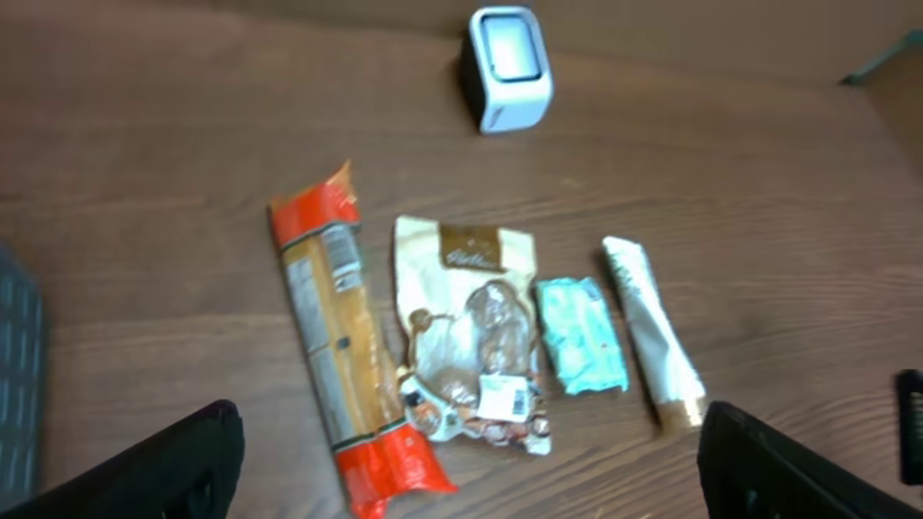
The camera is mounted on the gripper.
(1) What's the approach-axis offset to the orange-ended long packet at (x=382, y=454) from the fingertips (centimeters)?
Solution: Close to 18.0 cm.
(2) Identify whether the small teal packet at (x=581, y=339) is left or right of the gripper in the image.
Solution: Right, judging by the image.
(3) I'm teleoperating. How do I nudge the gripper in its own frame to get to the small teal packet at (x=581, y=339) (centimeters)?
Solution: The fingertips will meet the small teal packet at (x=581, y=339) after a gripper-frame move of 11.9 cm right, 20.6 cm down and 31.8 cm forward.
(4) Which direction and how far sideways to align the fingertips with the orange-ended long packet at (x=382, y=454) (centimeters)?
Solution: Roughly 6.0 cm left for the orange-ended long packet at (x=382, y=454).
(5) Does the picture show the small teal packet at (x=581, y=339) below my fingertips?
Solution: No.
